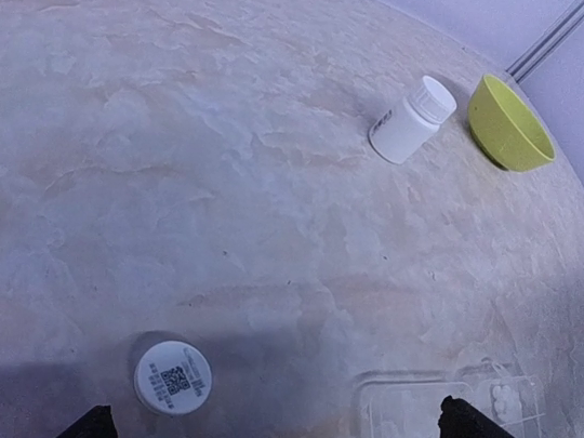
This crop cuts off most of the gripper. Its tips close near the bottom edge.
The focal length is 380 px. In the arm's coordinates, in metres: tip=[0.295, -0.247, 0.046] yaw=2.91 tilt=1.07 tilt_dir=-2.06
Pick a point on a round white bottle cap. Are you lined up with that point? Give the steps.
Round white bottle cap: pixel (172, 379)
Where the gripper would land if it went straight down: (230, 435)
Offset right in the picture ≈ -0.024 m
Offset up in the picture ≈ 0.017 m
Picture right, in the arm's axes = (cos(yaw), sin(yaw)) = (cos(2.91), sin(2.91)) = (-0.973, 0.230)
Picture up, in the arm's axes = (-sin(yaw), cos(yaw)) = (-0.230, -0.973)
Move = offset right × picture right + offset up × picture up = -0.024 × (-0.973, 0.230) + 0.017 × (-0.230, -0.973) = (0.019, -0.022) m
New position = tip + move = (0.295, -0.247) + (0.019, -0.022) = (0.314, -0.269) m
Distance to move = √(0.019² + (-0.022)²) = 0.029 m
Lined up (within 0.02 m)? 0.029 ≥ 0.02, so no
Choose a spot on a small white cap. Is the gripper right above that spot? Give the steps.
Small white cap: pixel (429, 98)
Where the gripper would land if it went straight down: (230, 435)
Offset right in the picture ≈ 0.095 m
Offset up in the picture ≈ 0.170 m
Picture right, in the arm's axes = (cos(yaw), sin(yaw)) = (cos(2.91), sin(2.91)) = (-0.973, 0.230)
Picture up, in the arm's axes = (-sin(yaw), cos(yaw)) = (-0.230, -0.973)
Move = offset right × picture right + offset up × picture up = 0.095 × (-0.973, 0.230) + 0.170 × (-0.230, -0.973) = (-0.132, -0.144) m
New position = tip + move = (0.295, -0.247) + (-0.132, -0.144) = (0.163, -0.391) m
Distance to move = √((-0.132)² + (-0.144)²) = 0.195 m
Lined up (within 0.02 m)? 0.195 ≥ 0.02, so no
